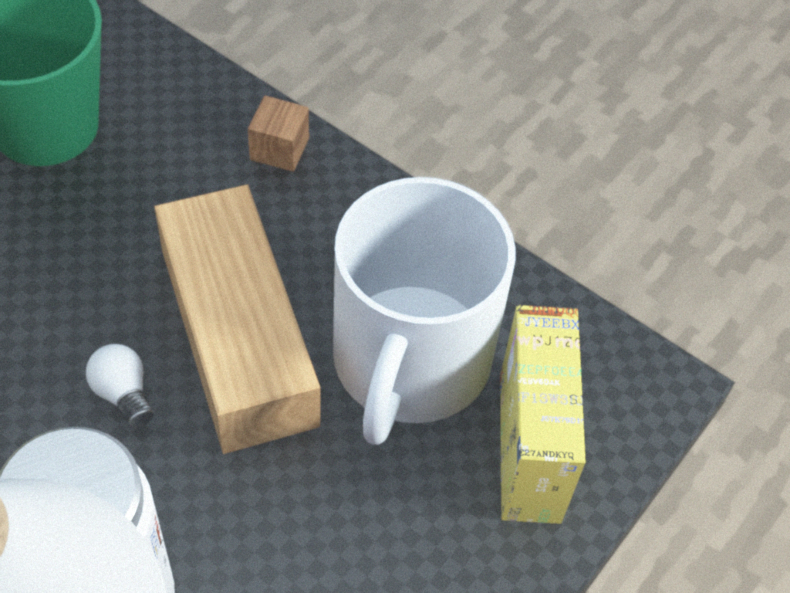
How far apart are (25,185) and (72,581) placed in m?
0.44

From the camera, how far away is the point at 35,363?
641mm

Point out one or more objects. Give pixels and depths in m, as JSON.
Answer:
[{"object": "block", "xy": [278, 133], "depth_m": 0.701}]

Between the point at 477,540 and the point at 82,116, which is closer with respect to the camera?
the point at 477,540

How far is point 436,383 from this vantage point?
1.975 feet

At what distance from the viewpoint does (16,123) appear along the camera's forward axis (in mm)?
673

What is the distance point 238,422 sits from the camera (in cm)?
59.6

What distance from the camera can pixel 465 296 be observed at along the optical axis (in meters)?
0.66

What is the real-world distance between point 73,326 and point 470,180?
1103 millimetres

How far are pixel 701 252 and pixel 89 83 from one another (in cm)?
113.9

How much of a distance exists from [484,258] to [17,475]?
25.2 centimetres

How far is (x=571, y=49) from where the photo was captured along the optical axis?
185.9cm

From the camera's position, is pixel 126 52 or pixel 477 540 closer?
pixel 477 540

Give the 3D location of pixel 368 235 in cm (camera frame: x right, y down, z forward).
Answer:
(-1.3, -3.0, 62.0)

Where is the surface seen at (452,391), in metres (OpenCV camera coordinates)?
(0.028, 0.046, 0.614)

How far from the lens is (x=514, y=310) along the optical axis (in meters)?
0.67

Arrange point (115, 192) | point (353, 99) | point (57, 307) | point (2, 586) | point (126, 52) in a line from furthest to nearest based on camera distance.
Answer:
point (353, 99) > point (126, 52) > point (115, 192) > point (57, 307) > point (2, 586)

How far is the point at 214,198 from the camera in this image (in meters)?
0.65
